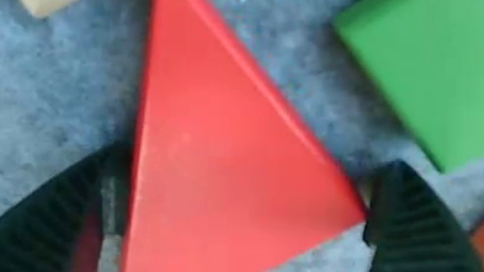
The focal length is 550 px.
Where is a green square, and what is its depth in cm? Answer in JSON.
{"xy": [447, 38], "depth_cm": 8.8}
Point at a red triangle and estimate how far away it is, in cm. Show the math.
Pixel: (239, 190)
Edges: (136, 149), (345, 175)
Apparent size = sqrt((345 - 136)^2 + (175 - 149)^2) = 211 px
True size ≈ 4.0 cm
Depth = focal length * true size / apparent size = 550 * 4.0 / 211 = 10.4 cm
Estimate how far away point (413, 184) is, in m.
0.10
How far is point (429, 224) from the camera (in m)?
0.09
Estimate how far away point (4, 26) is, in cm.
10.4
